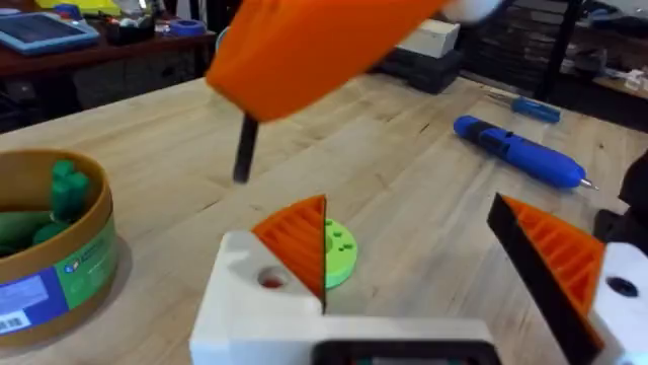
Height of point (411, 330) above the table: 22.0 cm.
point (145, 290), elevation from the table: 0.0 cm.
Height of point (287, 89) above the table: 24.8 cm.
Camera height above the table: 28.0 cm.
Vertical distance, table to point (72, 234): 9.5 cm.
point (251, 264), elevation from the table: 21.3 cm.
